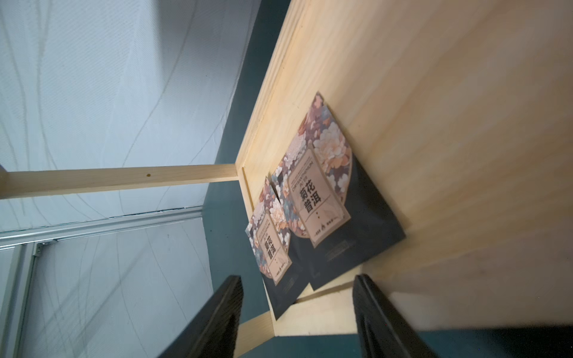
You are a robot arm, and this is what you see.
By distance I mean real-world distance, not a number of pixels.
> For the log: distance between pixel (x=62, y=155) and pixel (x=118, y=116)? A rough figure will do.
Somewhere around 14 centimeters.
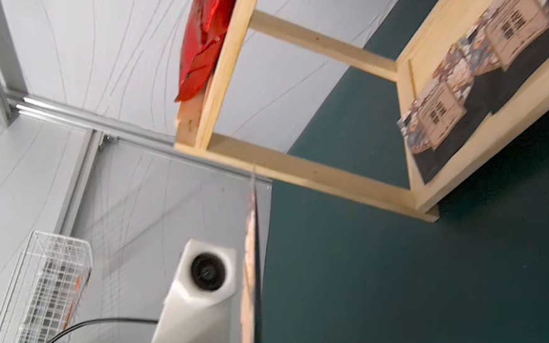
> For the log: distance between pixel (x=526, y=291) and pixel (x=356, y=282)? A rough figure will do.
Somewhere around 20 centimeters.
